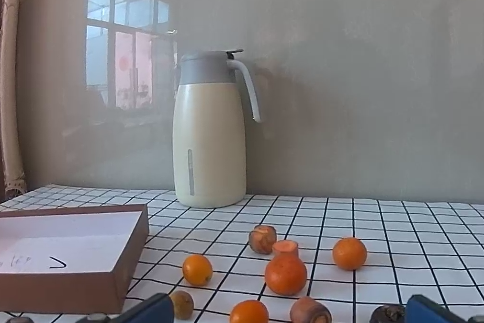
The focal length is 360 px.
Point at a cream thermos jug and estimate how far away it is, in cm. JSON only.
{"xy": [209, 131], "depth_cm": 57.5}
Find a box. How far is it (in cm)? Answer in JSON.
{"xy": [128, 274], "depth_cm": 36.1}
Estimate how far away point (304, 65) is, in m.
0.630
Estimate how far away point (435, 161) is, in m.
0.644
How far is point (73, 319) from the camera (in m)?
0.290
